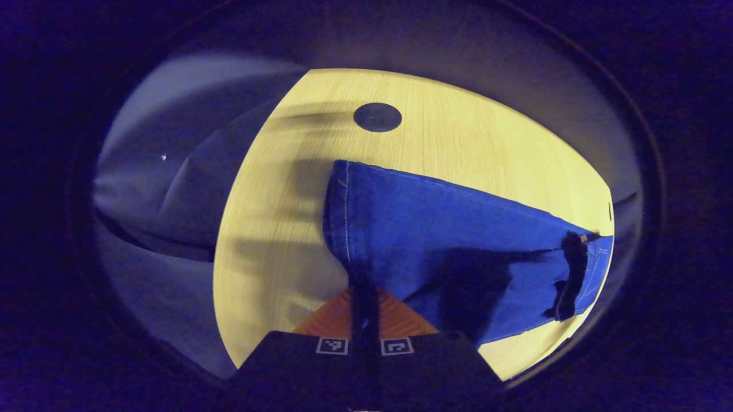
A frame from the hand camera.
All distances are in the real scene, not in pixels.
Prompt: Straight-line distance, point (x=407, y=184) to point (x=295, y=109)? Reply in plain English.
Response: They're about 18.0 cm apart.

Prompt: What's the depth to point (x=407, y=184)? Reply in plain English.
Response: That's 16.3 cm.

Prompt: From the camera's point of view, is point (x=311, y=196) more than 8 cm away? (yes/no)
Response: Yes

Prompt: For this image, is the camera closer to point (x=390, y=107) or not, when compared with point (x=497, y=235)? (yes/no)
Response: No

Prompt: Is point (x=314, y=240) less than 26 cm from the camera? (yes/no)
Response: Yes

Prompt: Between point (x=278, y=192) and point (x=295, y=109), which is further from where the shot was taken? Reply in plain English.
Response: It would be point (x=295, y=109).

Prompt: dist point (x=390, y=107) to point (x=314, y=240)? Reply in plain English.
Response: I get 19.0 cm.

